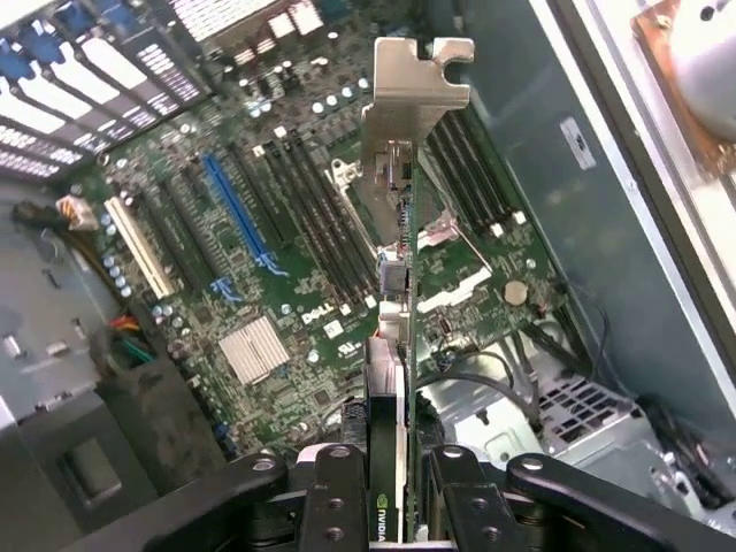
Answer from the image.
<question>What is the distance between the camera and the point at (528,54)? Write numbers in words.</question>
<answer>twenty-six centimetres</answer>
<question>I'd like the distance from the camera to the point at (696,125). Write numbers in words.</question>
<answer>thirty-nine centimetres</answer>
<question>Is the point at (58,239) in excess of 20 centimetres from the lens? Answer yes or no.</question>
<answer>yes</answer>
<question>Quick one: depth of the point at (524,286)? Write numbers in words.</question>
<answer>thirty-seven centimetres</answer>
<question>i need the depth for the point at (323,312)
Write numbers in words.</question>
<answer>thirty-seven centimetres</answer>
